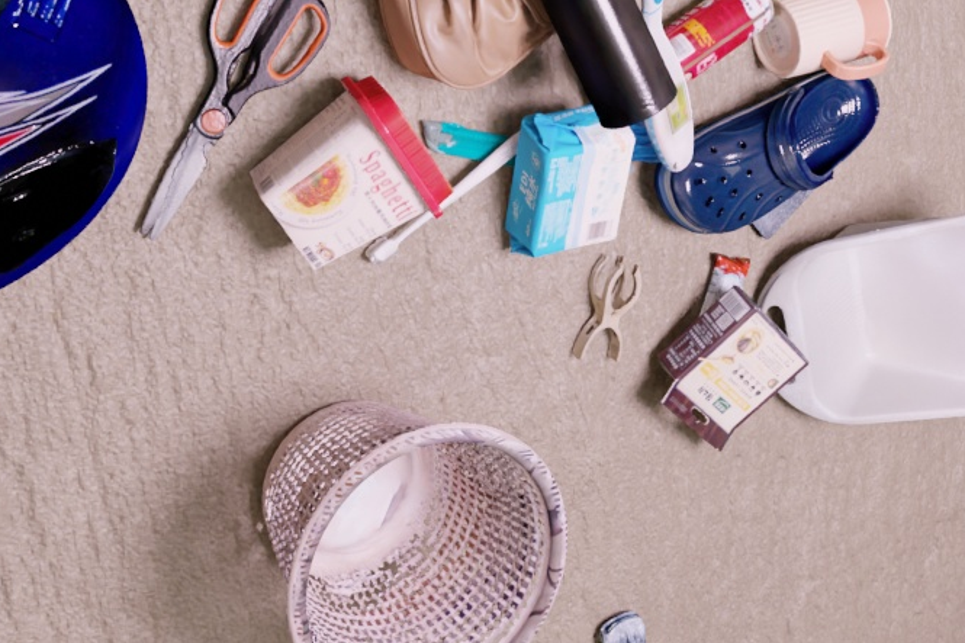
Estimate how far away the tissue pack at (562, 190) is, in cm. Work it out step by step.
Opposite edges: (571, 109), (571, 250)
True size across the line of sight: about 12.2 cm
Size in the image = 250 - 109 = 141 px
Focal length: about 1330 px
Distance from the camera = focal length * true size / size in the image = 1330 * 12.2 / 141 = 115.1 cm
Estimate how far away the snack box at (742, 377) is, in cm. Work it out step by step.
Opposite edges: (676, 416), (772, 321)
True size across the line of sight: about 13.0 cm
Size in the image = sqrt((772 - 676)^2 + (416 - 321)^2) = 135 px
Distance from the camera = focal length * true size / size in the image = 1330 * 13.0 / 135 = 128.1 cm
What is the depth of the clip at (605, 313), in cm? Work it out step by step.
Opposite edges: (605, 254), (580, 358)
True size across the line of sight: about 9.9 cm
Size in the image = sqrt((605 - 580)^2 + (358 - 254)^2) = 107 px
Distance from the camera = focal length * true size / size in the image = 1330 * 9.9 / 107 = 123.1 cm
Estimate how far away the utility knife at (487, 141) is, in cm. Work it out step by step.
Opposite edges: (424, 139), (651, 148)
True size across the line of sight: about 19.9 cm
Size in the image = sqrt((651 - 424)^2 + (148 - 139)^2) = 227 px
Distance from the camera = focal length * true size / size in the image = 1330 * 19.9 / 227 = 116.6 cm
